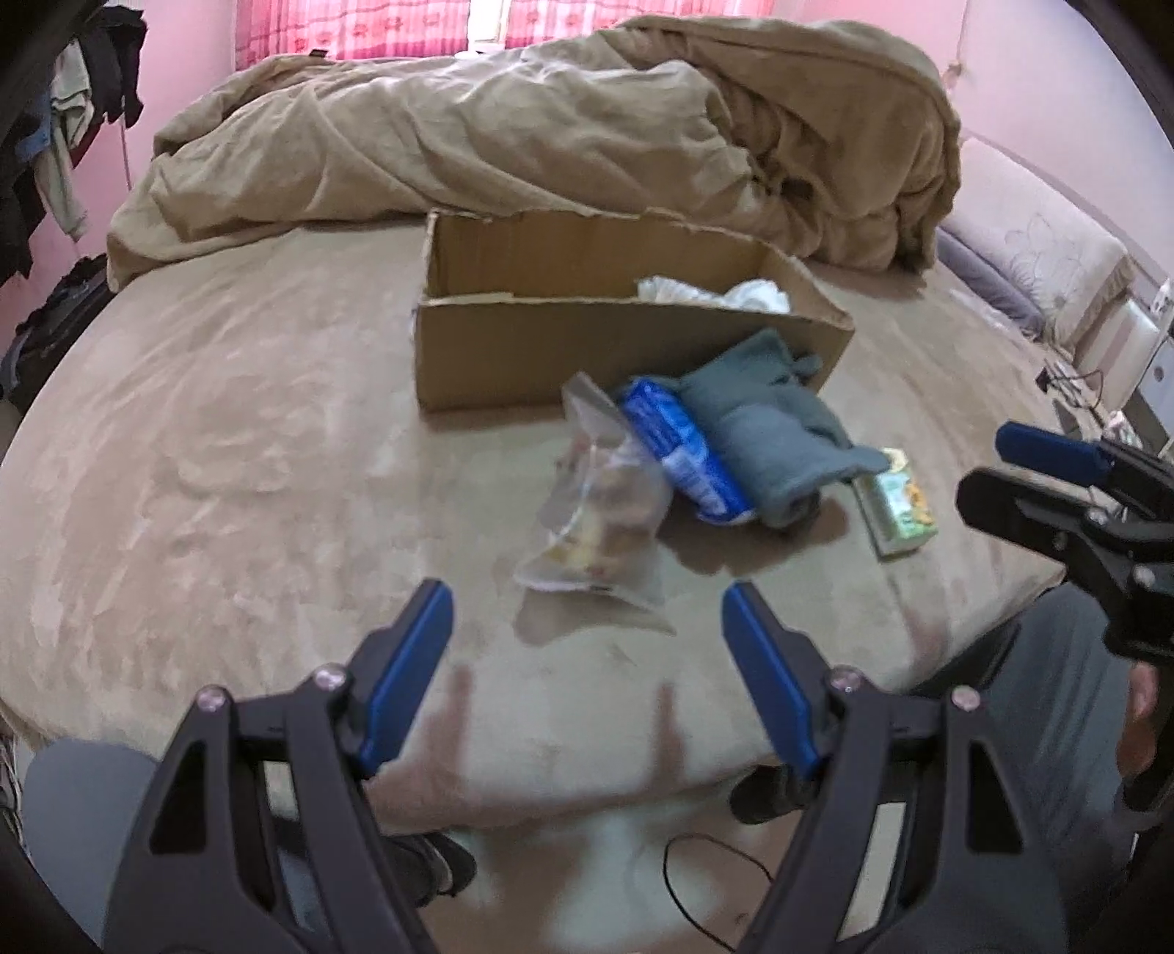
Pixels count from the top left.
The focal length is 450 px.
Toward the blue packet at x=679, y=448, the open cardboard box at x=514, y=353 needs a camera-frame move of 7.1 cm to the right, 4.6 cm down and 2.5 cm back.
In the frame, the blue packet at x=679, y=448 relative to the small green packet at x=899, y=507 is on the left.
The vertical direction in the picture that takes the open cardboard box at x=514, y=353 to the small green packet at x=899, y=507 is down.
